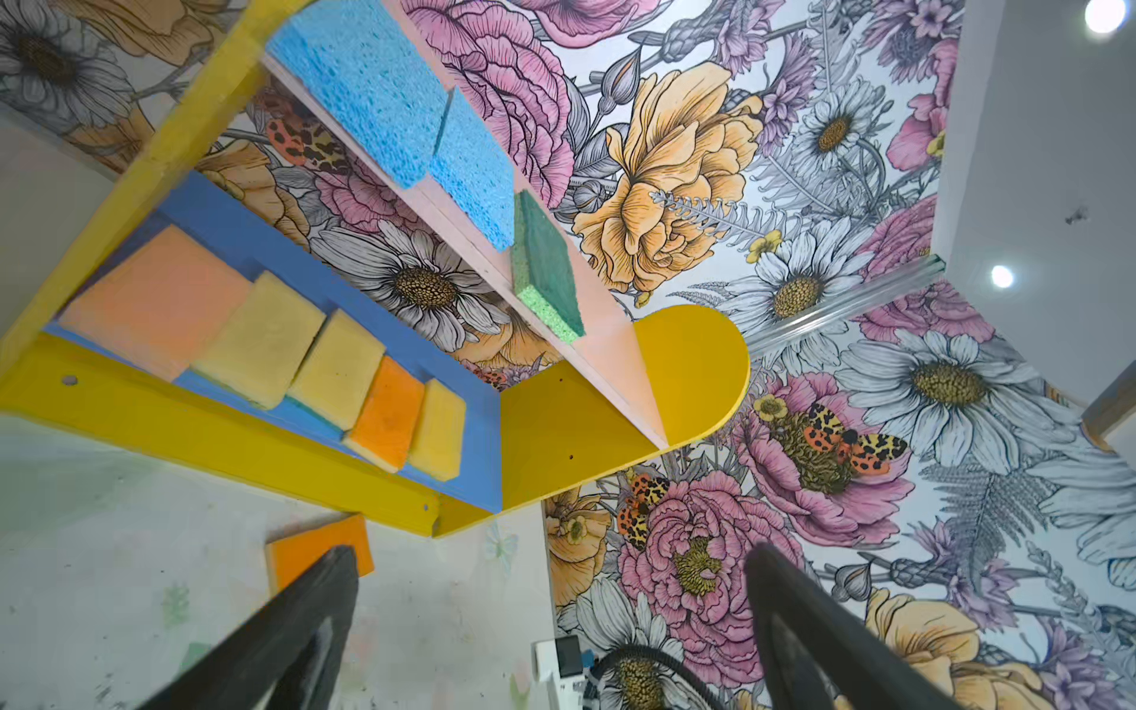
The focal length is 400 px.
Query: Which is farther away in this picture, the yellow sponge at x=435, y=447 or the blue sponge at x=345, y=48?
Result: the yellow sponge
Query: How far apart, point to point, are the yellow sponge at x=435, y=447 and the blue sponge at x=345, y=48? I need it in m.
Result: 0.394 metres
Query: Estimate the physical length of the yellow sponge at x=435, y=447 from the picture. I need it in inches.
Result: 4.3 inches
